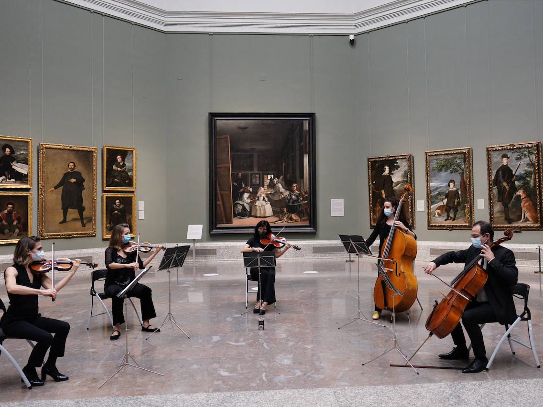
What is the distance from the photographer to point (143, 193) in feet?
44.1

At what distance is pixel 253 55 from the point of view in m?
14.5

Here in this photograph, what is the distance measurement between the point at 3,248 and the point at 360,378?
10054 millimetres

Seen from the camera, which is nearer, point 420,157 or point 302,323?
point 302,323

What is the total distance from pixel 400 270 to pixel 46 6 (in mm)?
11647

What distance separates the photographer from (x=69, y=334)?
5.87 metres

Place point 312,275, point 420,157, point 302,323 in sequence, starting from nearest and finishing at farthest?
point 302,323
point 312,275
point 420,157

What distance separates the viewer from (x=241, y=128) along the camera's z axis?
14.3 metres

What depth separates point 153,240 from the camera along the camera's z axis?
13.6m

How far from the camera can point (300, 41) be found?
14.8m

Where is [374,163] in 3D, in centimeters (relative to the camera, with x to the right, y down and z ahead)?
(343, -135, 1451)

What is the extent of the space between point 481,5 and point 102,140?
1188 centimetres

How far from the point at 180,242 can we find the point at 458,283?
10722mm

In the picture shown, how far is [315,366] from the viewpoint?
467 cm

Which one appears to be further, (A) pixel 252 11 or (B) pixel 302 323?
(A) pixel 252 11

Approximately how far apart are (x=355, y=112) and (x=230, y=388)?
40.8 feet

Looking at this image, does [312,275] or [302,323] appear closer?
[302,323]

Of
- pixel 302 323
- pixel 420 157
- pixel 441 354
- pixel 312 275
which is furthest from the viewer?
pixel 420 157

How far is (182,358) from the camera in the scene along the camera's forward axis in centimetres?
493

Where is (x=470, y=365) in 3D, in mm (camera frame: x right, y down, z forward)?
(2042, 1664, 4495)

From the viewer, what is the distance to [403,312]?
7.06m

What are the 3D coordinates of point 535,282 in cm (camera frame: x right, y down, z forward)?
(579, 174, 968)

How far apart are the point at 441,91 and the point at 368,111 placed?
2385 mm
